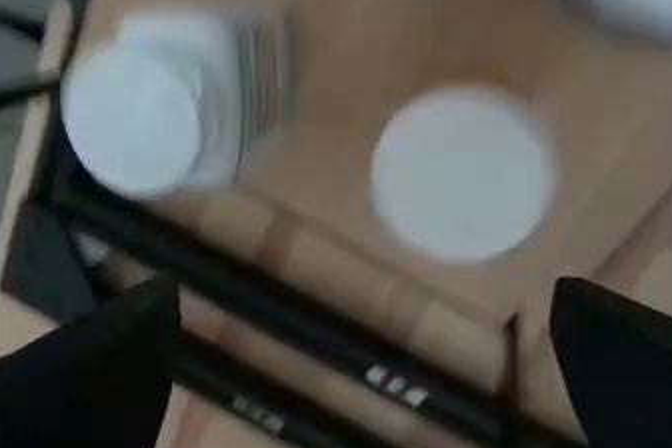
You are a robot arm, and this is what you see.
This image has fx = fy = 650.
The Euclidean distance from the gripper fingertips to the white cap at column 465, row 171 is 59 mm.
